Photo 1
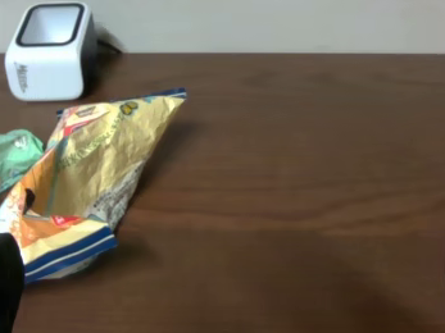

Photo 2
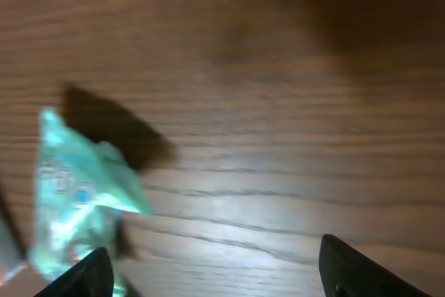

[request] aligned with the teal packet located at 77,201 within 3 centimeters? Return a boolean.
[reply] False
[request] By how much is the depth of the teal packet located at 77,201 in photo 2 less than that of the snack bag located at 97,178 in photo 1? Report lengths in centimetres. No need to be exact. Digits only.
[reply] 17
